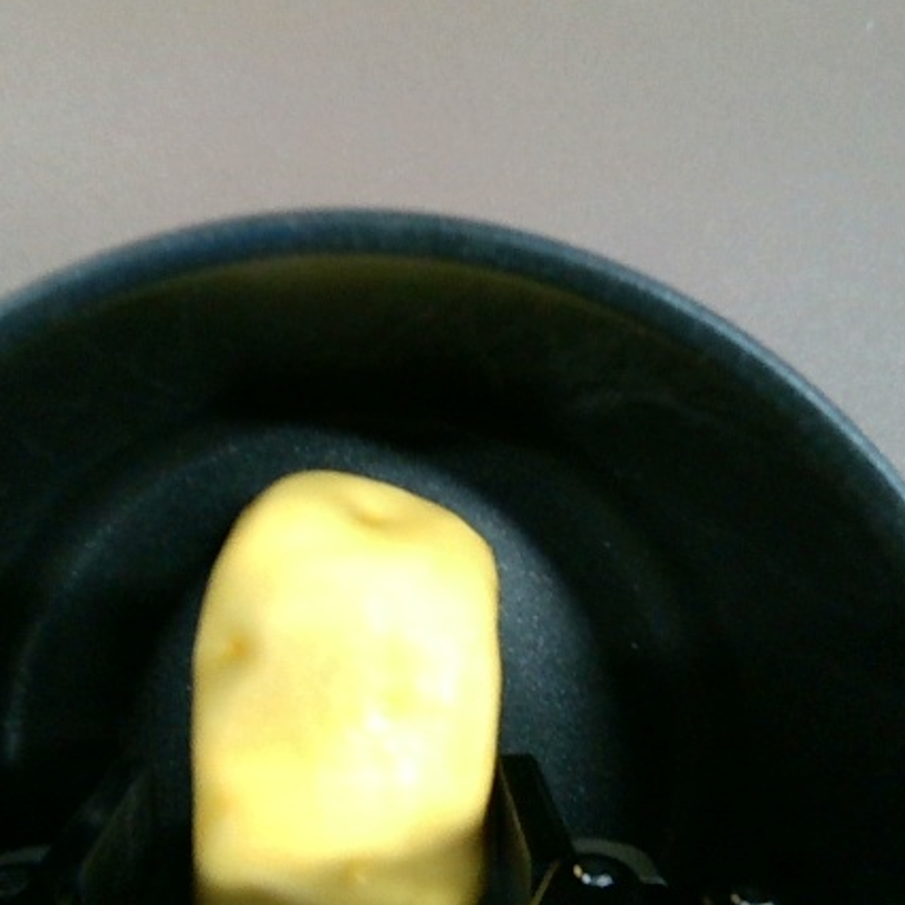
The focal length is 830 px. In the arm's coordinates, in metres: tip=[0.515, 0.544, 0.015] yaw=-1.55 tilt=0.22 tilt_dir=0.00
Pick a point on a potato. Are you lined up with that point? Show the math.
Potato: pixel (347, 661)
Where the gripper would land: (324, 789)
Offset right in the picture: about 0.006 m
Offset up in the picture: about 0.028 m
Picture right, in the arm's axes = (cos(yaw), sin(yaw)) = (cos(-1.55), sin(-1.55)) = (0.021, -1.000)
Picture up, in the arm's axes = (-sin(yaw), cos(yaw)) = (1.000, 0.021)
Move = offset right * picture right + offset up * picture up = 0.006 * (0.021, -1.000) + 0.028 * (1.000, 0.021) = (0.028, -0.005) m
New position = tip + move = (0.515, 0.544) + (0.028, -0.005) = (0.543, 0.539) m
Length of the move = sqrt(0.028^2 + (-0.005)^2) = 0.028 m
Lined up (within 0.02 m)? 0.028 >= 0.02, so no
